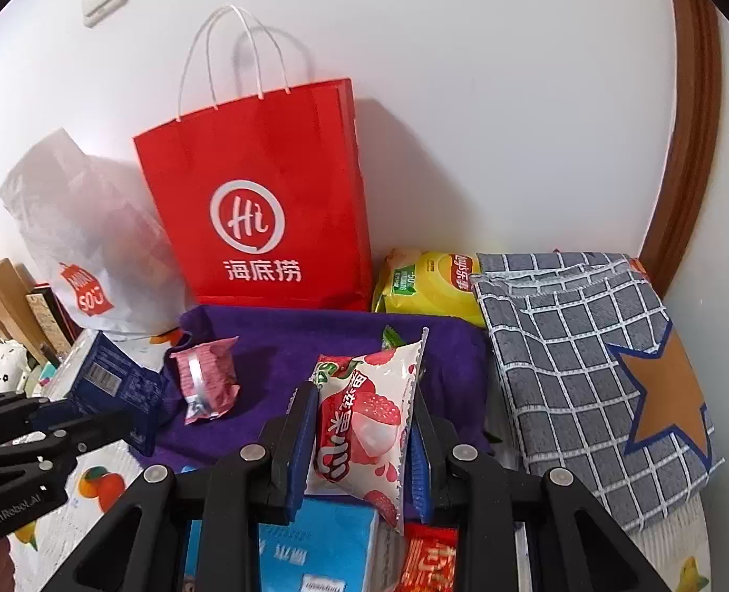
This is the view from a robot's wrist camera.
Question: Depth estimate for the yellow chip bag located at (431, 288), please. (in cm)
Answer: around 37.3 cm

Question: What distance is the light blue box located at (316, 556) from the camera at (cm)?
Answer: around 15.1 cm

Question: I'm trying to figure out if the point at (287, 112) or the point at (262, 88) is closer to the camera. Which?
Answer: the point at (287, 112)

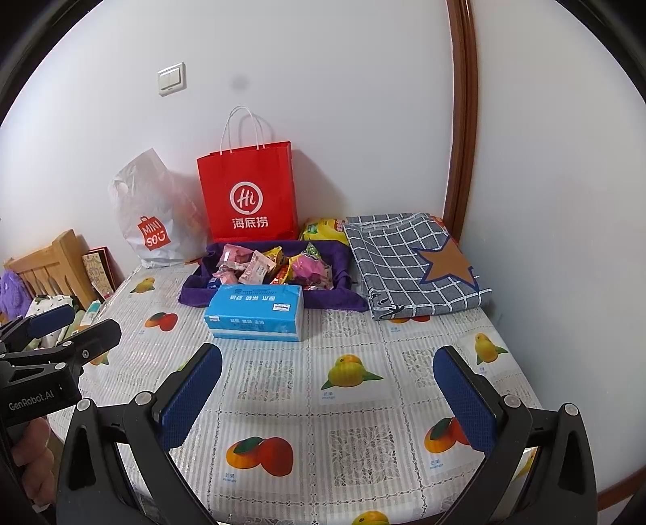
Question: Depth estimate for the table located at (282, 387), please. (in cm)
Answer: around 31.8 cm

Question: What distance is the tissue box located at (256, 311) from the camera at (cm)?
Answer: around 36.9 cm

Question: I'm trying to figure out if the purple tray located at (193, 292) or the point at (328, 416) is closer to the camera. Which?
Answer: the point at (328, 416)

